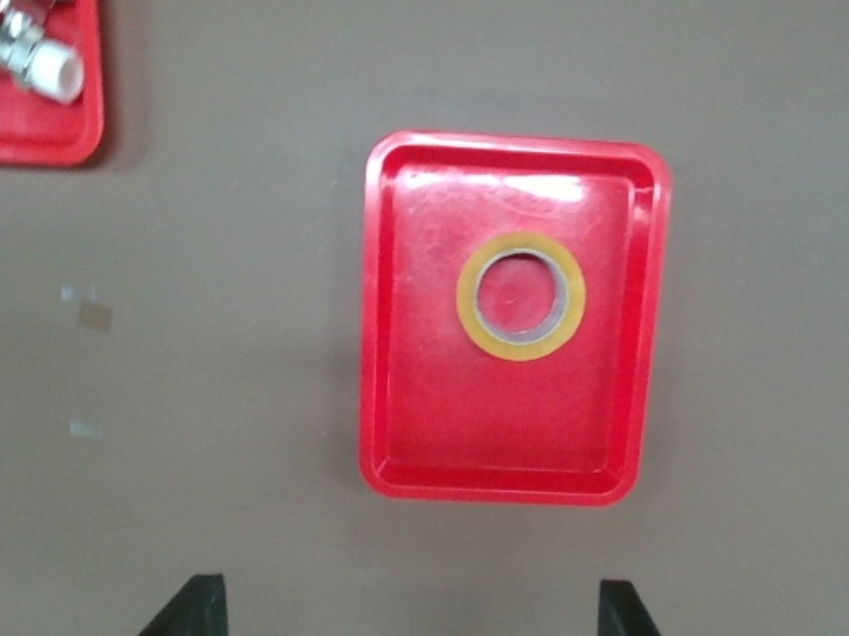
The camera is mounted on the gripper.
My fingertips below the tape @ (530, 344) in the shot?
yes

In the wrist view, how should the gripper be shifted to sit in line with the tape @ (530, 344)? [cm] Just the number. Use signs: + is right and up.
[7.7, 3.1]

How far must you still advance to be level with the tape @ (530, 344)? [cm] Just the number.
40.5

